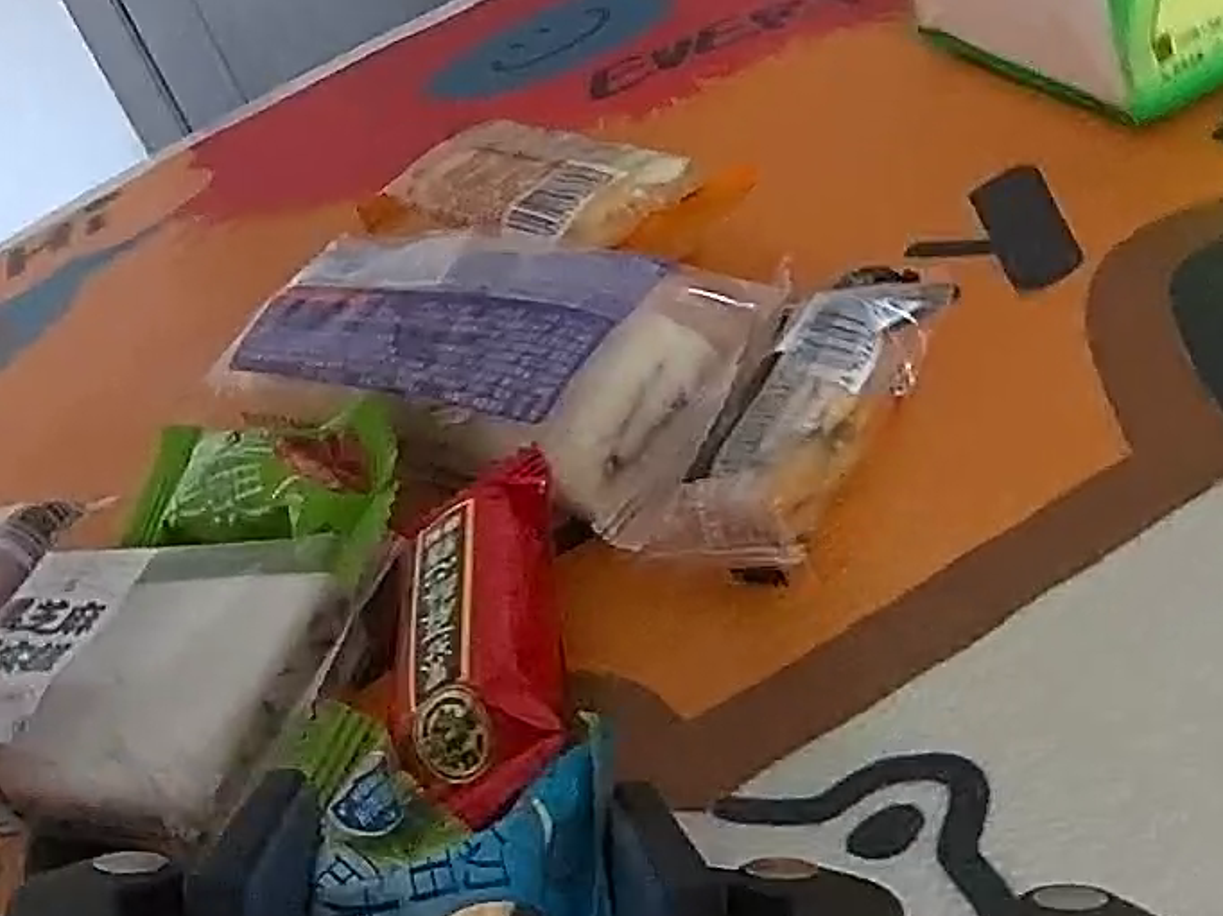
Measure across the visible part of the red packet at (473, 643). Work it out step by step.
Real span ≈ 2.4 cm
Edges: (394, 651), (562, 634)
Apparent span = sqrt((562 - 394)^2 + (651 - 634)^2) = 169 px
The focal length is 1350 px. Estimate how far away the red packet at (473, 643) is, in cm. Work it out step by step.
Distance = focal length * real span / apparent span = 1350 * 2.4 / 169 = 19.2 cm
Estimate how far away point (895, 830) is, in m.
0.16
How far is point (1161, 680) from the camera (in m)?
0.15
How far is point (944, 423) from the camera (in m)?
0.21
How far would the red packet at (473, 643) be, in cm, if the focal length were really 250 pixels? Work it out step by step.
Distance = focal length * real span / apparent span = 250 * 2.4 / 169 = 3.6 cm
